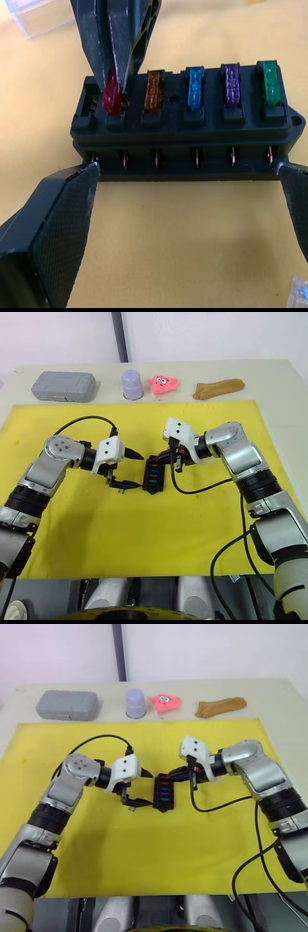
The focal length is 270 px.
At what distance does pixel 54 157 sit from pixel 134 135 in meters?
0.059

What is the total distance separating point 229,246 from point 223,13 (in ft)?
0.511

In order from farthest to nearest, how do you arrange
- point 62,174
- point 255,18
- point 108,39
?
point 255,18 → point 108,39 → point 62,174

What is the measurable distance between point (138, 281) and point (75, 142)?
0.213 feet

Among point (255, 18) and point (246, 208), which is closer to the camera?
point (246, 208)

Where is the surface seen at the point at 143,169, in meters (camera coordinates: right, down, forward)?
(-0.005, 0.007, 0.126)

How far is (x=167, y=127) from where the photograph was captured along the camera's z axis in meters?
0.110

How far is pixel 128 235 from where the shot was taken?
11.9 centimetres

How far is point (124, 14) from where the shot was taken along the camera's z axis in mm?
98

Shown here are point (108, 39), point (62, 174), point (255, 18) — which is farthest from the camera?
point (255, 18)

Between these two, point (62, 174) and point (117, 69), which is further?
point (117, 69)

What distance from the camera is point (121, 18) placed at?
9.9cm

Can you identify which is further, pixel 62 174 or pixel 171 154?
pixel 171 154

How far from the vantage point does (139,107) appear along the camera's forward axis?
0.117m

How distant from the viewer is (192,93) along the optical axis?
0.361ft

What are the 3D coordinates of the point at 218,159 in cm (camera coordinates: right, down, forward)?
(2.9, 0.3, 12.1)

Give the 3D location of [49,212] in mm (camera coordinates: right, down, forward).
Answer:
(-25, 14, 65)

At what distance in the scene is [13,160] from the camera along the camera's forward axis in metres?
0.151

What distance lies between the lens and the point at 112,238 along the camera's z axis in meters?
0.120

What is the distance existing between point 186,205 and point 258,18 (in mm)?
136

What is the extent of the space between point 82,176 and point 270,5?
0.175m

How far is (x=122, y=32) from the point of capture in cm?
10.1

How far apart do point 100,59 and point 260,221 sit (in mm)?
94
